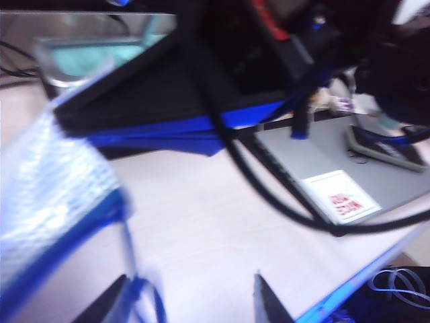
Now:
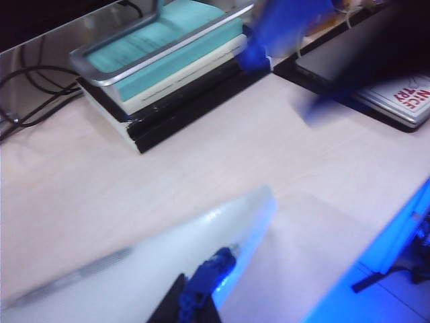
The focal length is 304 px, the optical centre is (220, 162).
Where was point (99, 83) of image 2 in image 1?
[53, 81]
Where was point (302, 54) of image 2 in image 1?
[265, 128]
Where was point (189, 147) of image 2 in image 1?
[124, 177]
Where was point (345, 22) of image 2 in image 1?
[310, 114]
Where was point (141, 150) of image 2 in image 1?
hidden
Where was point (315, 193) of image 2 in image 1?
[231, 269]
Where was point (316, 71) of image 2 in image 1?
[271, 149]
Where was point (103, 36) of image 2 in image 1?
[80, 37]
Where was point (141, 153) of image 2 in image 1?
hidden
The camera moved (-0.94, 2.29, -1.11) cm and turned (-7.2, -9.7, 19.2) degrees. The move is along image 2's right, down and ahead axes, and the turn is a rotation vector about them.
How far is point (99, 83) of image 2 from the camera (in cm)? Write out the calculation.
Match in image 1: (53, 81)
Lens distortion: small
With the camera's turn undone = (53, 81) rotated by (7.2, 9.7, -19.2) degrees = (88, 97)
Shift in y = 97 - 83 = 14 px
Pixels from centre = 97 - 162 = -65 px
Depth = (focal length * move down - pixels from centre * move ahead) / shift = (304 * 2.29 - (-65) * (-1.11)) / 14 = (696.16 - 72.15) / 14 = 624.01 / 14 = 44.6 cm
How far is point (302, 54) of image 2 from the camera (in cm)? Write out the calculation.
Match in image 1: (265, 128)
Lens distortion: small
With the camera's turn undone = (265, 128) rotated by (7.2, 9.7, -19.2) degrees = (299, 64)
Shift in y = 64 - 54 = 10 px
Pixels from centre = 64 - 162 = -98 px
Depth = (focal length * move down - pixels from centre * move ahead) / shift = (304 * 2.29 - (-98) * (-1.11)) / 10 = (696.16 - 108.78) / 10 = 587.38 / 10 = 58.7 cm
